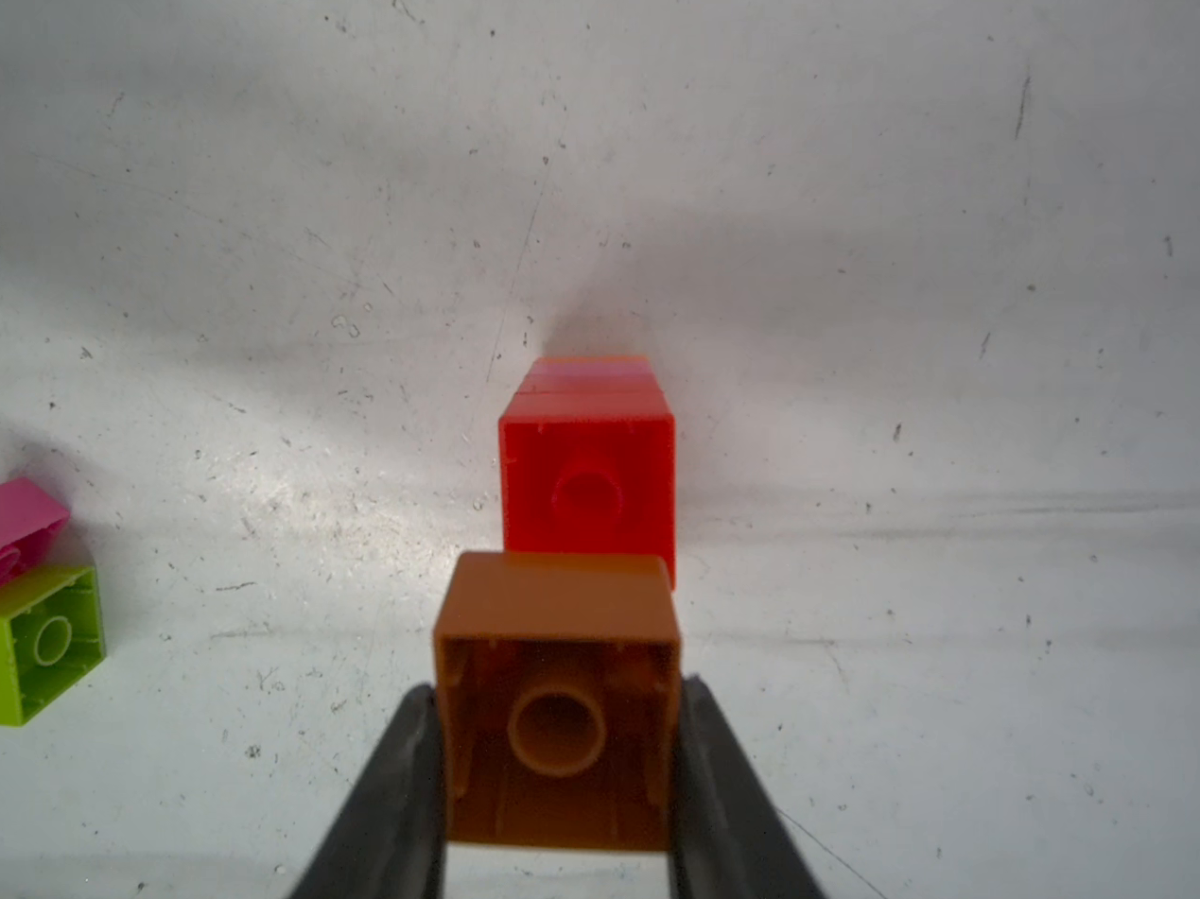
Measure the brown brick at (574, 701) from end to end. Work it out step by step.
Real size ≈ 3.2 cm
Opposite edges: (437, 698), (677, 704)
Size in pixels = sqrt((677 - 437)^2 + (704 - 698)^2) = 240 px
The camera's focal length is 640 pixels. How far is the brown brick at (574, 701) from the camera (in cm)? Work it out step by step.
Depth = focal length * real size / size in pixels = 640 * 3.2 / 240 = 8.5 cm
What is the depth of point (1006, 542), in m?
0.183
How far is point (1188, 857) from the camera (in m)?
0.192
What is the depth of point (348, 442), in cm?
19.2
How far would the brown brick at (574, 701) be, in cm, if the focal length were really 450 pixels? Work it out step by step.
Depth = focal length * real size / size in pixels = 450 * 3.2 / 240 = 6.0 cm
